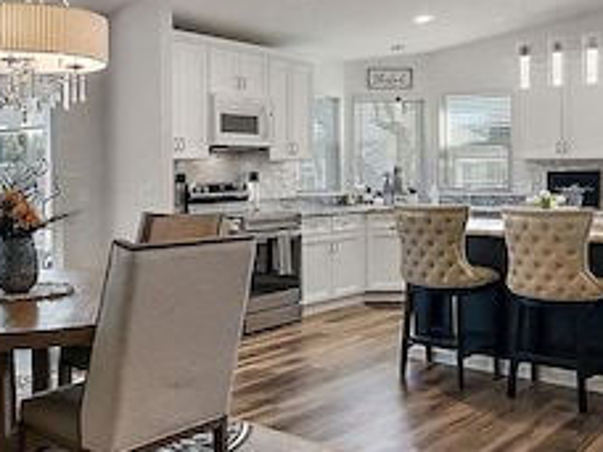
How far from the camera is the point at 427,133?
799 cm

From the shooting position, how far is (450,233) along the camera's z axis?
453cm

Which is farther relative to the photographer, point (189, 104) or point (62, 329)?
point (189, 104)

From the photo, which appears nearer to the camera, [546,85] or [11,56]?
[11,56]

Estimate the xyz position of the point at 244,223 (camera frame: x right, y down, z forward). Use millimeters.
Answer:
(-441, -33, 5577)

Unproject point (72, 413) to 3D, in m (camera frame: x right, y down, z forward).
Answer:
(-0.73, 0.59, 2.38)

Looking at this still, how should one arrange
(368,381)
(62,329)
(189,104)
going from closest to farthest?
1. (62,329)
2. (368,381)
3. (189,104)

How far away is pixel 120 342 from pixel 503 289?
3102 mm

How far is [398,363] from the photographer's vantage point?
4988 millimetres

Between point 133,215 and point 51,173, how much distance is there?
2.62ft

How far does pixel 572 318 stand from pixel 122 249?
3.09 meters

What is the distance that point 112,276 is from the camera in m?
2.21

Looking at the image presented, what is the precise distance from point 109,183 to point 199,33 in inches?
64.5

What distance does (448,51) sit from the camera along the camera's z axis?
783 cm

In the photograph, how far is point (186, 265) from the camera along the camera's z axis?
2.29 meters

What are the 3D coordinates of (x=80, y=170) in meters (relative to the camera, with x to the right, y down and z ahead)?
(-1.67, -0.42, 5.52)

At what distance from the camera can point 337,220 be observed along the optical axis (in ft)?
22.3

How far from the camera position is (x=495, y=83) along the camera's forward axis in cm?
753

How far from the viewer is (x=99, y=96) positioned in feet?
18.3

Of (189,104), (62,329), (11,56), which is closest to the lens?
(62,329)

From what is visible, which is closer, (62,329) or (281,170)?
(62,329)

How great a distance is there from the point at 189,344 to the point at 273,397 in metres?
1.93

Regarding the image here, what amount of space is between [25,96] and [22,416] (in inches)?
57.8
